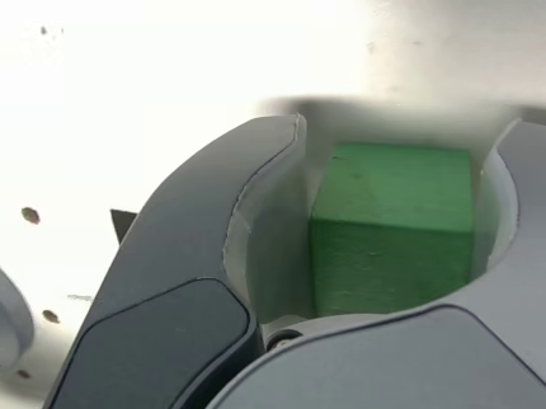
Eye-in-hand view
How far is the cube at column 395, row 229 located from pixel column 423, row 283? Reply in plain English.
roughly 1.7cm
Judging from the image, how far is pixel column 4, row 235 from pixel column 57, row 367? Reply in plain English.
The distance is about 9.5cm.
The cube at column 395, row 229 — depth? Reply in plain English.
About 11.7cm from the camera.
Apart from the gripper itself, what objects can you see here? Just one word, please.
Block
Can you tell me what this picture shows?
A green block sits between the grey fingers of a gripper, above a pale surface with a few dark spots or holes.
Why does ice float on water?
Ice floats because water expands as it freezes, making ice less dense than liquid water.
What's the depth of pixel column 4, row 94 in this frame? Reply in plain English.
Roughly 18.3cm from the viewpoint.
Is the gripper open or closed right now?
Partly open, around a block
